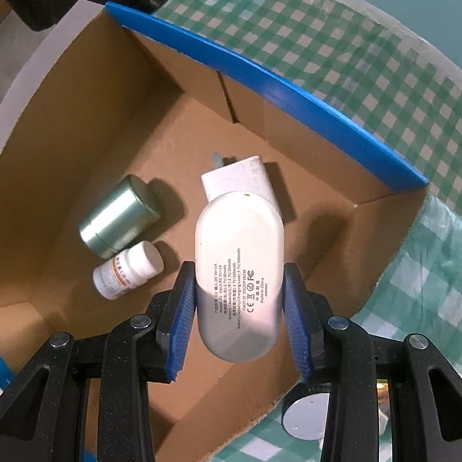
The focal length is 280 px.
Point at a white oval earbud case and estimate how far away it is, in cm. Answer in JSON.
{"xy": [239, 265], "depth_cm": 10.3}
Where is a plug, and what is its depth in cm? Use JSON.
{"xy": [239, 181], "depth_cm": 19.9}
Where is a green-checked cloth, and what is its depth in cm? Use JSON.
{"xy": [362, 60], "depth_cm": 54.6}
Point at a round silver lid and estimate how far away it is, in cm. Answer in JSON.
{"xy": [306, 417], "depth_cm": 17.2}
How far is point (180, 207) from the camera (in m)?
0.231
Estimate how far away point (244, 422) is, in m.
0.105
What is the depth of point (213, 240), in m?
0.103
